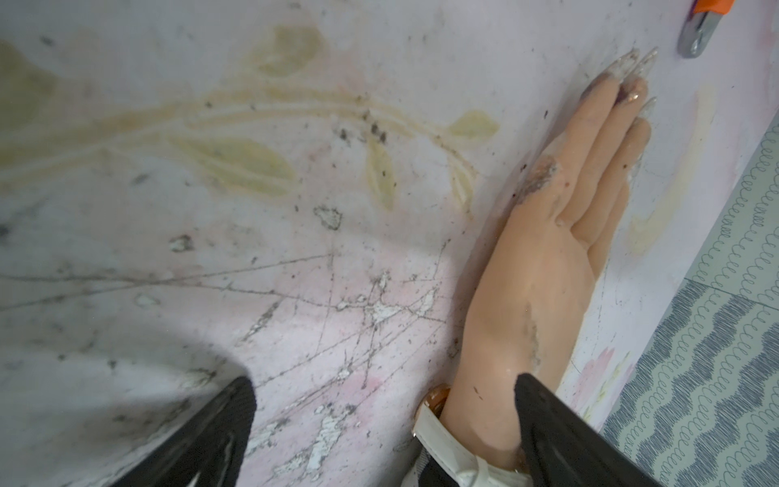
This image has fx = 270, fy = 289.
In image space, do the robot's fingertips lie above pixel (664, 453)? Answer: Yes.
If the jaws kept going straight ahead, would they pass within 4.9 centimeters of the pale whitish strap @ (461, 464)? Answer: No.
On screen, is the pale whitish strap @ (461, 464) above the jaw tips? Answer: No.
